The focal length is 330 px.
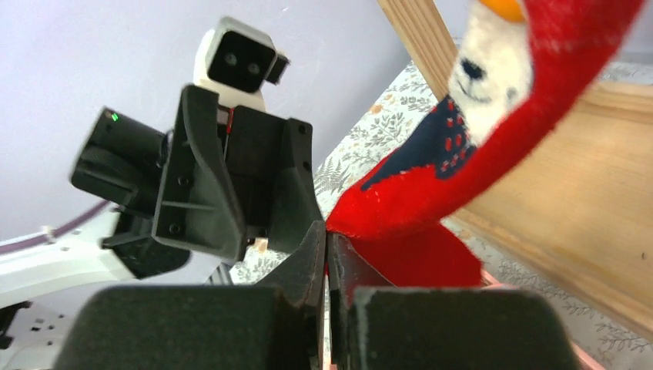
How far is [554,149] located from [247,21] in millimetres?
572

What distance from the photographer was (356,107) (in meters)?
0.83

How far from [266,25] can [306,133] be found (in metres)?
0.50

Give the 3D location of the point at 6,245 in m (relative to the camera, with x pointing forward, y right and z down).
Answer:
(0.318, -0.312, 0.055)

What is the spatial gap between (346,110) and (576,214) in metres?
0.55

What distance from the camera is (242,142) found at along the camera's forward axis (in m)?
0.24

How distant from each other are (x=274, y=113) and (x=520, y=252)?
1.837 feet

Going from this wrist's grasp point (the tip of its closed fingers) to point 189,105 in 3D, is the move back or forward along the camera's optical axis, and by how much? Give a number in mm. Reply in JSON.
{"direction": "forward", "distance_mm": 55}

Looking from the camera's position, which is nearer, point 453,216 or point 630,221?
point 630,221

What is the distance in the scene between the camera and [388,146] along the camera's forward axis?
0.67 metres

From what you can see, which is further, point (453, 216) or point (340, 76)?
point (340, 76)

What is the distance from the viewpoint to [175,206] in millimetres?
201

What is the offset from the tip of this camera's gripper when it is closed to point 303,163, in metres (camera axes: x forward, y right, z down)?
(0.094, -0.018, -0.037)

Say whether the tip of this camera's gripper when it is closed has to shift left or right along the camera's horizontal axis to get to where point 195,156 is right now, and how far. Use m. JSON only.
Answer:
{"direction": "left", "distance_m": 0.077}

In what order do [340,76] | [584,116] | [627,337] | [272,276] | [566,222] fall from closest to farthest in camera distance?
[272,276] → [627,337] → [566,222] → [584,116] → [340,76]

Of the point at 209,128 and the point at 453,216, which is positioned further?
the point at 453,216

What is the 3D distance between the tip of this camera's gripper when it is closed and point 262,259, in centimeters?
61.4

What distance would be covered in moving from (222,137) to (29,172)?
1.912ft

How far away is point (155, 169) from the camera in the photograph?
0.28 metres

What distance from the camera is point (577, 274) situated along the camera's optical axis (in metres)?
0.31

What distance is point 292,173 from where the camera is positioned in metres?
0.23

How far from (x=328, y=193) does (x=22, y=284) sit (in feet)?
1.64

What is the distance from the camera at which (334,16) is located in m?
0.72

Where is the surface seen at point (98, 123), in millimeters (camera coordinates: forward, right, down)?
(257, -180, -51)

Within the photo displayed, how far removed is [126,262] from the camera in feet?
1.03

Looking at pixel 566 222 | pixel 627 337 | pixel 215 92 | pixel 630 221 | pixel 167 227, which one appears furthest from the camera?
pixel 566 222

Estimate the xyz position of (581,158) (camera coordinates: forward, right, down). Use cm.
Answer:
(41.2, 31.5, -3.8)
